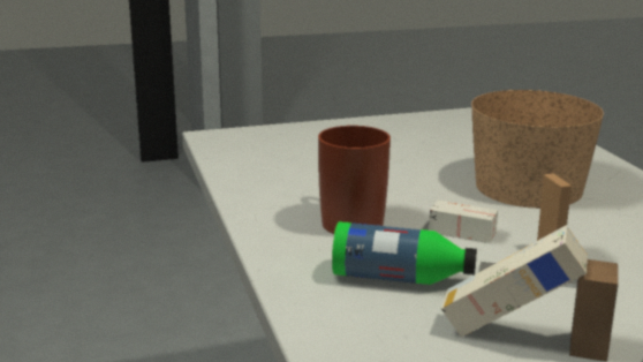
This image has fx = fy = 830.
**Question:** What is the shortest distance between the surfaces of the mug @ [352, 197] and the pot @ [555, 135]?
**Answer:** 15.6 centimetres

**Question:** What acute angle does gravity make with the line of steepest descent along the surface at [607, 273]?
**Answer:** 90°

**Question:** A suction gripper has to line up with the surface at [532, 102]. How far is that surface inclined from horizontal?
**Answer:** 84°

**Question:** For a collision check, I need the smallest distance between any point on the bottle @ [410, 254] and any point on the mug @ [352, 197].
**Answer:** 6.1 centimetres

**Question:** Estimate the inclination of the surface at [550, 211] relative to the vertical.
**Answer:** 0°

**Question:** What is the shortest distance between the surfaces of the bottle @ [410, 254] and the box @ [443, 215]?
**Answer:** 9.5 centimetres

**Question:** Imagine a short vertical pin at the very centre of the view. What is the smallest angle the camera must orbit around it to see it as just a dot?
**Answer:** 68°

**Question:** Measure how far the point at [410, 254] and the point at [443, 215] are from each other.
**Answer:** 15.6 centimetres

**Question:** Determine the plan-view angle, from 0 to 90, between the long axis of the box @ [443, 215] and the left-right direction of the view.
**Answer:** 24°

